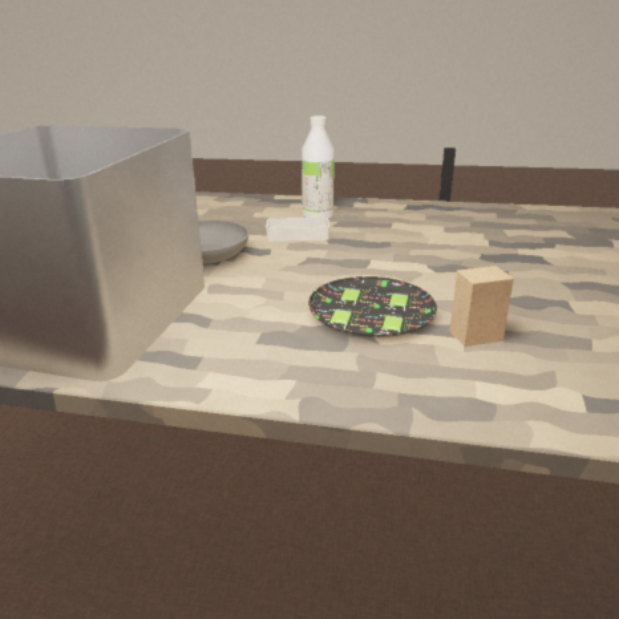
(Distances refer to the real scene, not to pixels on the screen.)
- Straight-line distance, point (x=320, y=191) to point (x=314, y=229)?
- 12.8 cm
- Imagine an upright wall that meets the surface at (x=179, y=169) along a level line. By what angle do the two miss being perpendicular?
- 90°
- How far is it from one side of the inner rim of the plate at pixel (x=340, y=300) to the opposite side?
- 17.4 cm
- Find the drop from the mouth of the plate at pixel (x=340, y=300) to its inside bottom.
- 1.0 cm
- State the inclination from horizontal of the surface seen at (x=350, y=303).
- 0°
